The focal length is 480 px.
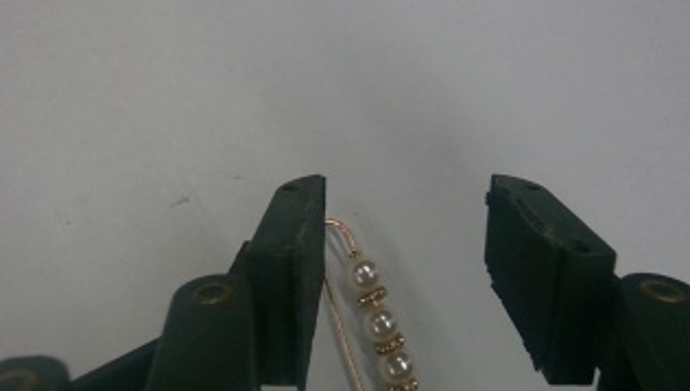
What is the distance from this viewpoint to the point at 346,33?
17.0cm

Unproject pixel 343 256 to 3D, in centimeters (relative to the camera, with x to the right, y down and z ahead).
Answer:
(0.0, 2.0, 15.5)

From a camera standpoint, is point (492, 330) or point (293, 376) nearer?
point (293, 376)

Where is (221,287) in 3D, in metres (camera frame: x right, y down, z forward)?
(-0.018, 0.013, 0.071)

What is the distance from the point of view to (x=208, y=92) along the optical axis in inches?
6.23

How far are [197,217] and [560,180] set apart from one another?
12.8cm

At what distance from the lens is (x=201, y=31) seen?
16.2 cm

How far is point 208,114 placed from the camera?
0.16 metres

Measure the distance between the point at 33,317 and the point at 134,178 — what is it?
4.8cm

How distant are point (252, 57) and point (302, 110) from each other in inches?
0.98

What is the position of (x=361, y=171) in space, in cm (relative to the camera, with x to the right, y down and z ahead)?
(0.6, -0.8, 16.1)

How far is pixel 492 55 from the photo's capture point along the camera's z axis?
17.7cm

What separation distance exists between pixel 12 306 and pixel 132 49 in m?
0.09

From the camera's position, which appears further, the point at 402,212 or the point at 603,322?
the point at 402,212

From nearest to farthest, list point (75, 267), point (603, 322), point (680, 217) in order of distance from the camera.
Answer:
1. point (603, 322)
2. point (75, 267)
3. point (680, 217)

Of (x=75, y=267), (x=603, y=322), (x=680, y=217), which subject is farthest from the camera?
(x=680, y=217)

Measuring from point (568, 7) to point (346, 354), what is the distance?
0.16 metres

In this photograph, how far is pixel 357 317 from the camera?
152mm

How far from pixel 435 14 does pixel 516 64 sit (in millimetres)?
36

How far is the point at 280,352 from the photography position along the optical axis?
74 mm

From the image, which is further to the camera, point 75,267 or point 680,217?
point 680,217

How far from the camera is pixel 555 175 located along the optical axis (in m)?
0.17

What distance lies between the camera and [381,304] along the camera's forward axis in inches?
5.90
